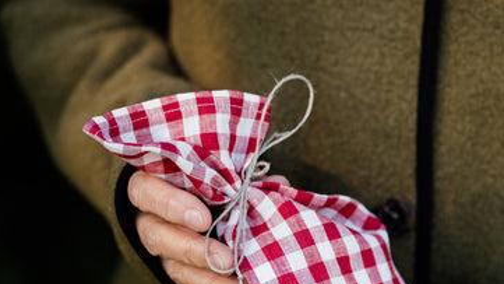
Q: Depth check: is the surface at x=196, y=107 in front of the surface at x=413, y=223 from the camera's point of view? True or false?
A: True
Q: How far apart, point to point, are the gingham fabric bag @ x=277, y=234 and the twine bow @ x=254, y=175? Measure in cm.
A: Roughly 3.3 cm
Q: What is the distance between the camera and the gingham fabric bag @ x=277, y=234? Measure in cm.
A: Roughly 42.9 cm
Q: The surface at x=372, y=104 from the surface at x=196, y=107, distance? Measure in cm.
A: Roughly 11.5 cm
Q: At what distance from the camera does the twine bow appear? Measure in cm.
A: Roughly 44.0 cm
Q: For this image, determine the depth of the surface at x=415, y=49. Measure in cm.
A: Roughly 48.5 cm
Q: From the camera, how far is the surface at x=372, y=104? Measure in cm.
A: Roughly 49.2 cm
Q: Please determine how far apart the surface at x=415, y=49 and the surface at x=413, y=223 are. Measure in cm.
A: Roughly 9.5 cm
